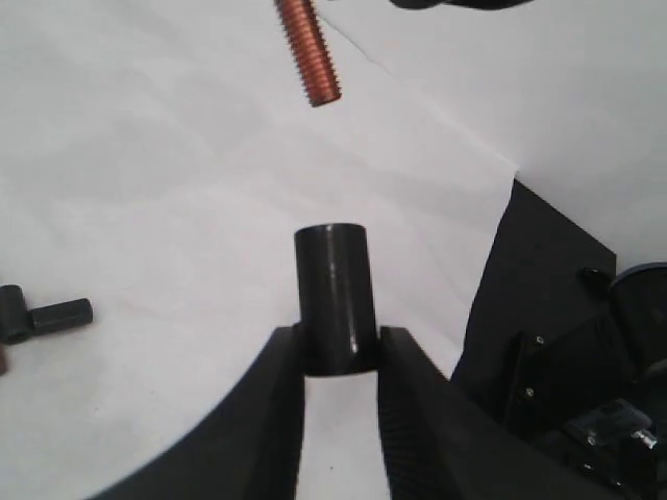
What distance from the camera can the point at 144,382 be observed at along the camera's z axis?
331 mm

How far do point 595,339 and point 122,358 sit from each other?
1.157 ft

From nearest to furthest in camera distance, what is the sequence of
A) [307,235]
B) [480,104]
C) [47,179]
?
[307,235] → [47,179] → [480,104]

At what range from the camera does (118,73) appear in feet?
1.630

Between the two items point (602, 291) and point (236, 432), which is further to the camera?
point (602, 291)

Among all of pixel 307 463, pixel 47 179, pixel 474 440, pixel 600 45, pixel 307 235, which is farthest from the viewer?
pixel 600 45

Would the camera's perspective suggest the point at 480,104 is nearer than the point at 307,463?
No

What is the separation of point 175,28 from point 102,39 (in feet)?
0.295

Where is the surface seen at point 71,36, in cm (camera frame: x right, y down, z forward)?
(-25.2, -18.4, 49.9)

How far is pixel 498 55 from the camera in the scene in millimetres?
650

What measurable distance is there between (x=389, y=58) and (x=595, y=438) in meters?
0.525

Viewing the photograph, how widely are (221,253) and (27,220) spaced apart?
0.450 ft

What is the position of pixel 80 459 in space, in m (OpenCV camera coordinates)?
(-0.142, 0.130, 0.291)

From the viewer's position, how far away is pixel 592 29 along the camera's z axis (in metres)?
0.586

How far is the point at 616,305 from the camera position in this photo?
41.2 centimetres

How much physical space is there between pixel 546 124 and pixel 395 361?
0.641 meters

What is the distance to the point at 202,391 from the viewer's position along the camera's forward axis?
34.4cm

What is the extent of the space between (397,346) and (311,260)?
0.098 feet

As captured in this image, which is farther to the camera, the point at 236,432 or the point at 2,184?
the point at 2,184

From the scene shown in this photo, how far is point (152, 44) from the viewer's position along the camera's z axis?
21.49 inches

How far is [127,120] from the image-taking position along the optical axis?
0.464 metres

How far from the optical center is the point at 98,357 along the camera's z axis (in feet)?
1.077

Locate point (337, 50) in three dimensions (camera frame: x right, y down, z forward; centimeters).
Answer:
(0.4, -24.5, 71.3)
